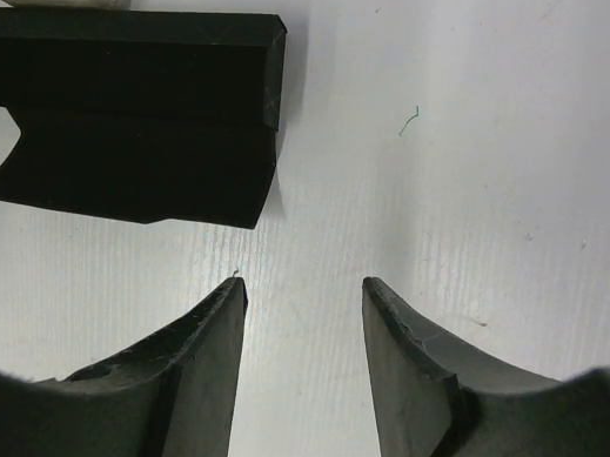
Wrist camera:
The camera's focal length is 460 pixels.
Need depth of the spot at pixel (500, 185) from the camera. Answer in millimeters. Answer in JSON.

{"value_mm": 229}

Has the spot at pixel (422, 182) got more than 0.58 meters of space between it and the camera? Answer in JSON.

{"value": false}

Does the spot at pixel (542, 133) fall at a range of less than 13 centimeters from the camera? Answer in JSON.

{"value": false}

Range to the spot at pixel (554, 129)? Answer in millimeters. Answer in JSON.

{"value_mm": 223}

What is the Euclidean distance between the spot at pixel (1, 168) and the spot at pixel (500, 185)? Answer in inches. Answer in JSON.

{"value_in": 10.7}

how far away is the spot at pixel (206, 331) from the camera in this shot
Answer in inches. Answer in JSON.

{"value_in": 3.8}

